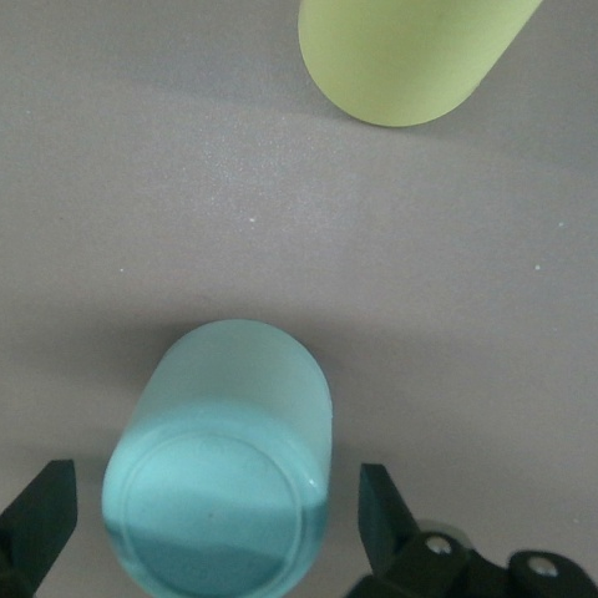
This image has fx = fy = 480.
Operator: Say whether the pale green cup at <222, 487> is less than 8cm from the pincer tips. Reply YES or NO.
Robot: YES.
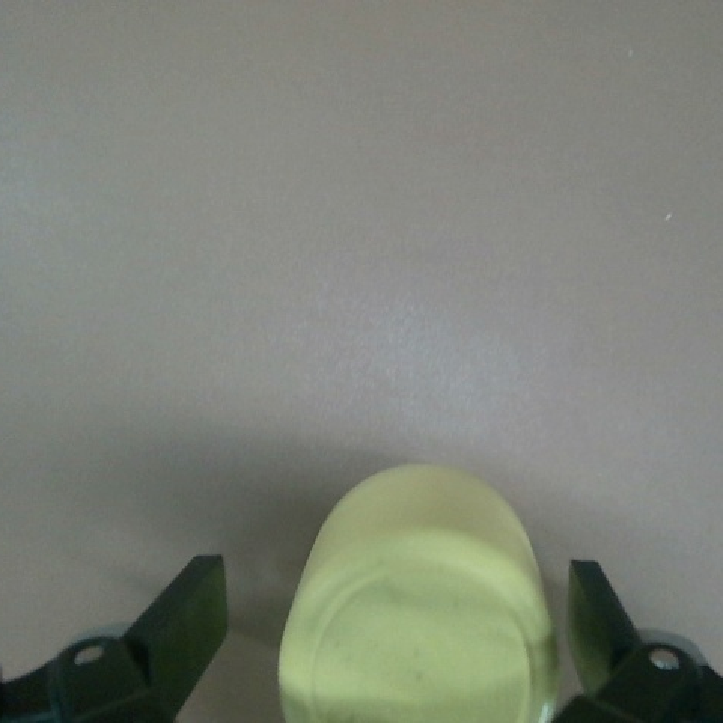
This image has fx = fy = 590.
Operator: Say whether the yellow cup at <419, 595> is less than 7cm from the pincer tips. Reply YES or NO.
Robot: YES.
